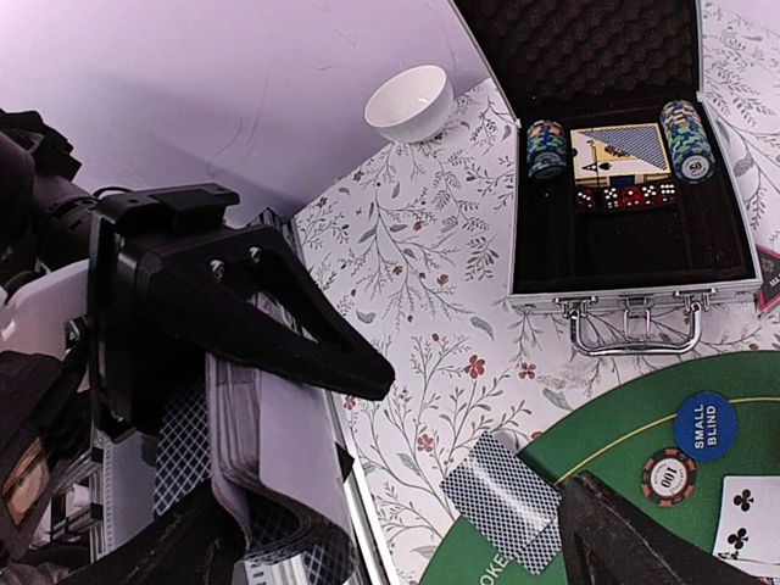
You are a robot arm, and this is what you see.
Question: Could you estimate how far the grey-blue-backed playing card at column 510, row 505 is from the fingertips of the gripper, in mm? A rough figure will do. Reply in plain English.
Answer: About 221 mm from the grey-blue-backed playing card at column 510, row 505.

